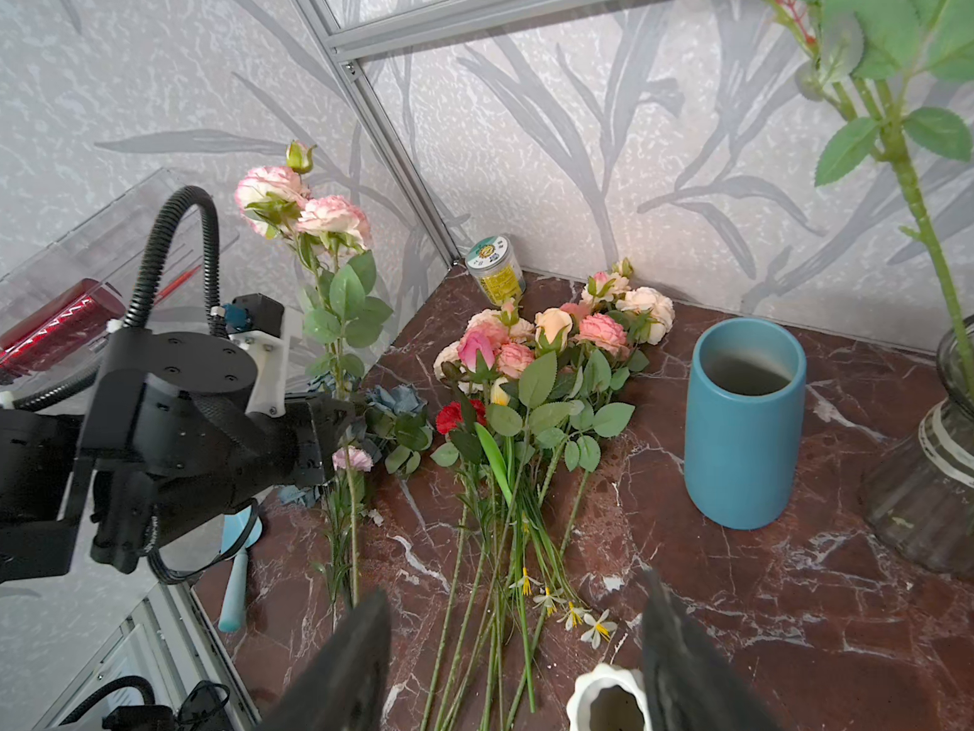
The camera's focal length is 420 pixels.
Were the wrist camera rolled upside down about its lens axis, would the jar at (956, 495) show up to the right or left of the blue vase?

left

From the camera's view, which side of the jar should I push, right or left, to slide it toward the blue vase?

right

